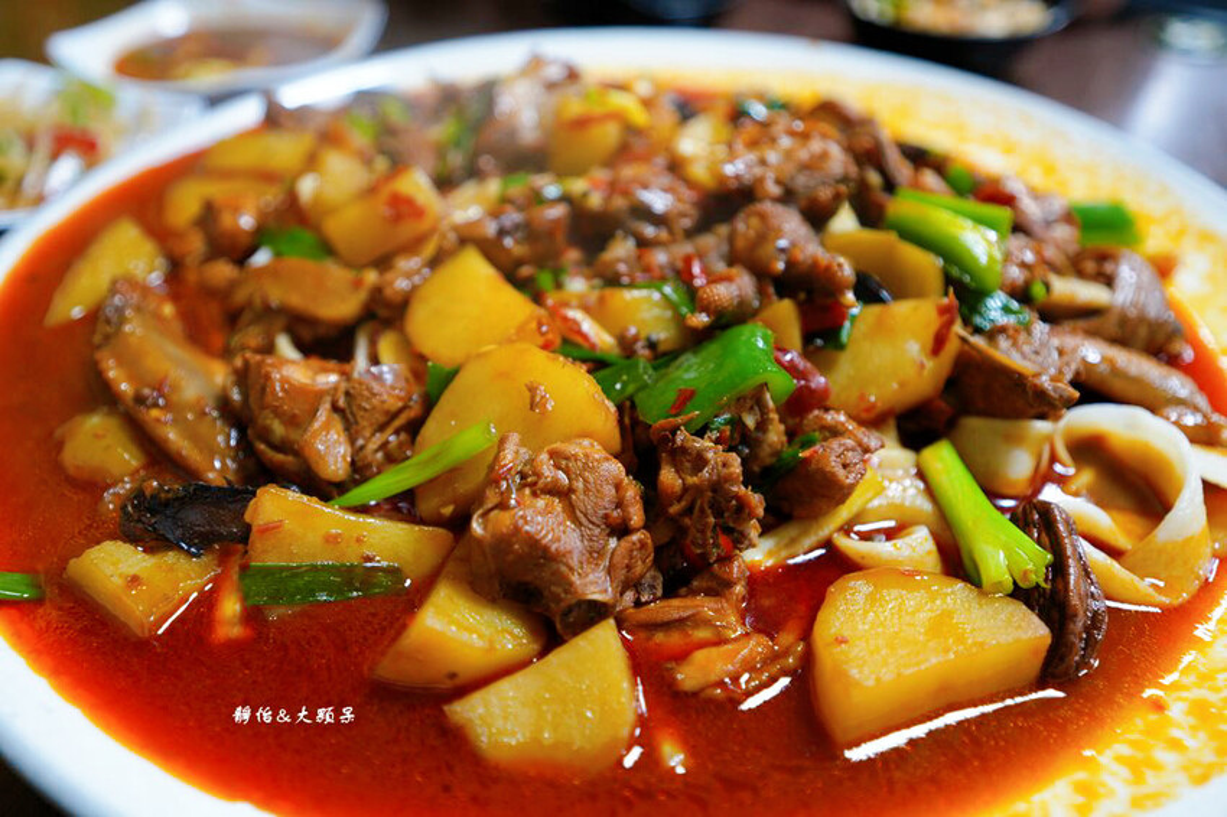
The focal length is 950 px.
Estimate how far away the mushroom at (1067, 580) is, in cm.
25.1
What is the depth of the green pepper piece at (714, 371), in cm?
27.8
